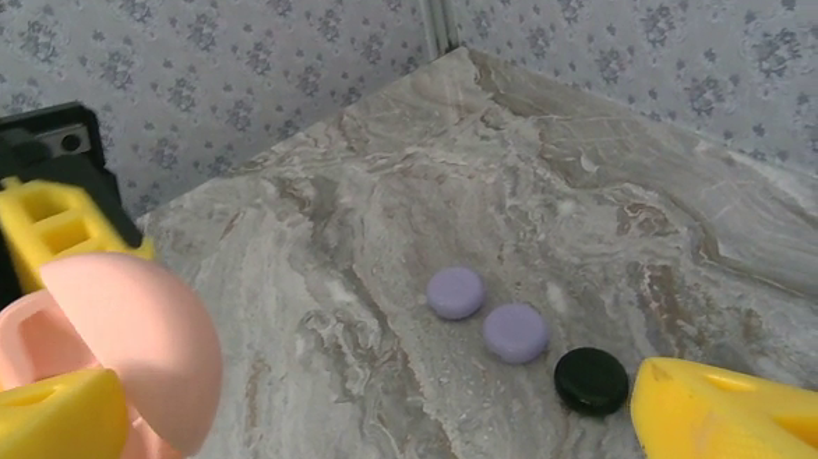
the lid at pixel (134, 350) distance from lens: 95 millimetres.
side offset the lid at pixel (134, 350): Left by 43 millimetres.
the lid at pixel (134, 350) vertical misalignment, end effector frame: Up by 5 millimetres.
